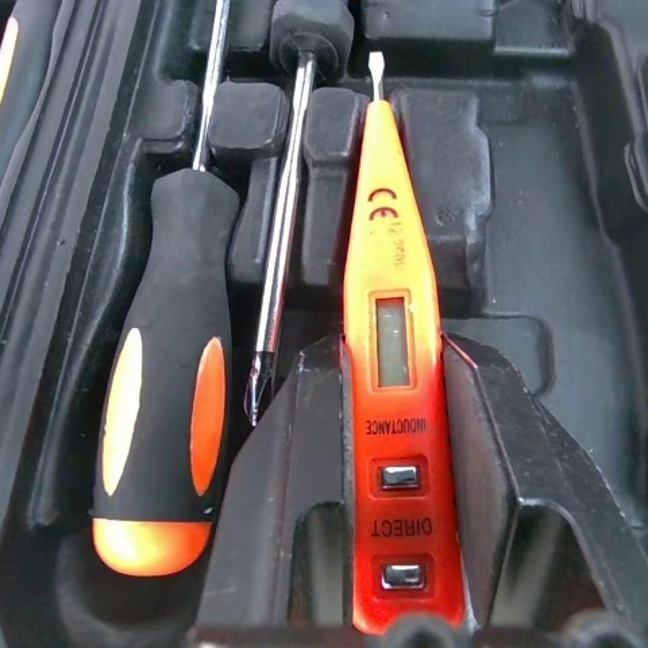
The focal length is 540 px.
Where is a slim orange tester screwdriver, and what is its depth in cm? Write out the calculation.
Location: (386, 311)
Opposite edges: (346, 344), (440, 340)
Span in the image = sqrt((440 - 346)^2 + (344 - 340)^2) = 94 px
True span ≈ 1.6 cm
Distance = focal length * true span / span in the image = 540 * 1.6 / 94 = 9.2 cm
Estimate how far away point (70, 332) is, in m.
0.10
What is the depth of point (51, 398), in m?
0.10
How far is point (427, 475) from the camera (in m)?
0.08
